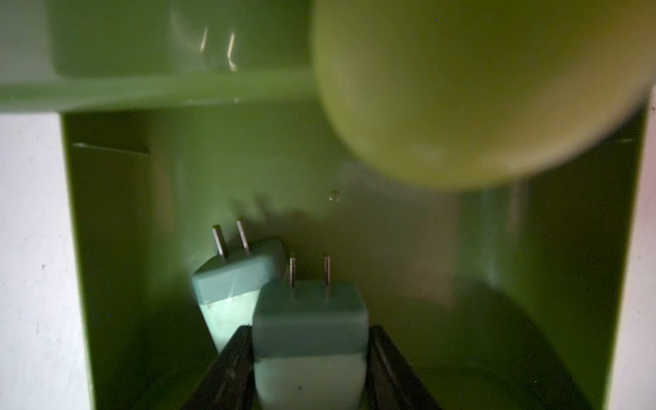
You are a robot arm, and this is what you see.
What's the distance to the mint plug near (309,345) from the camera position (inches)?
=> 3.0 in from the camera.
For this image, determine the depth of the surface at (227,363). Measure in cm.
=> 7.1 cm from the camera.
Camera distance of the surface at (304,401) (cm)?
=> Roughly 7.8 cm.
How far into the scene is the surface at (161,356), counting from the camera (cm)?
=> Close to 12.9 cm.
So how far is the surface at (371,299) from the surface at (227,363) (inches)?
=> Roughly 3.4 in.
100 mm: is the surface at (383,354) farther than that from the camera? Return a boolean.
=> False
